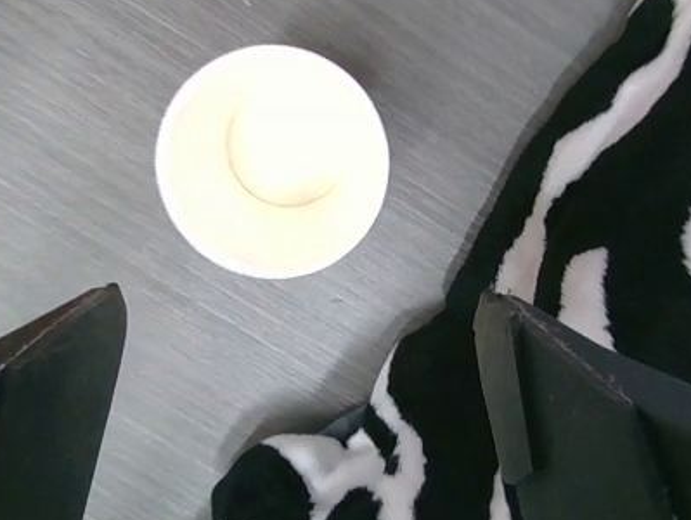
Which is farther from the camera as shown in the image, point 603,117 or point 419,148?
point 419,148

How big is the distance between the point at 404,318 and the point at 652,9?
196mm

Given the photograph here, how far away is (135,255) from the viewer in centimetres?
36.9

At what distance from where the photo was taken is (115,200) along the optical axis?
36.1 centimetres

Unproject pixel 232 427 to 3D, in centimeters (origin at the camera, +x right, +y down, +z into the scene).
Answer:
(-6.5, 9.6, 39.5)

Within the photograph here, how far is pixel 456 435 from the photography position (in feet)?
1.023

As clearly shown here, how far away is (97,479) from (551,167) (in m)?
0.311

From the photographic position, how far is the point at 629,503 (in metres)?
0.087

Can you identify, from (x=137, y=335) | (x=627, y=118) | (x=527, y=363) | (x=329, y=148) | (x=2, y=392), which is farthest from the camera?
(x=137, y=335)

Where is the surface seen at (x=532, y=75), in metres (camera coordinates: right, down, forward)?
(0.096, -0.095, 0.349)

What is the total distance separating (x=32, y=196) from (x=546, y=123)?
0.275 metres

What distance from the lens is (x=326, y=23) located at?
0.341 meters

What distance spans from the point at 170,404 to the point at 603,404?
33.3 centimetres

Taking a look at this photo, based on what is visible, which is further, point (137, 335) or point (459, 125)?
point (137, 335)

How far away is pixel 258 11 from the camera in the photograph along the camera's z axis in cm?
33.9

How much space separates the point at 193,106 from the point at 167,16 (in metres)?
0.105

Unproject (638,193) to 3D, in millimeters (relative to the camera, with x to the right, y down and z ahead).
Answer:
(119, -27, 280)

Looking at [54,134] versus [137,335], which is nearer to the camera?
[54,134]

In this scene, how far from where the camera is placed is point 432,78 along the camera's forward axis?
1.144ft

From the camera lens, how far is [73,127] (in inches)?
13.84

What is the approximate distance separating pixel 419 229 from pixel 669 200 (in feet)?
0.436

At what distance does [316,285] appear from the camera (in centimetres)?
37.5

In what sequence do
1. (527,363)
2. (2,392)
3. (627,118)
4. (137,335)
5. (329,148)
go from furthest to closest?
1. (137,335)
2. (329,148)
3. (627,118)
4. (527,363)
5. (2,392)
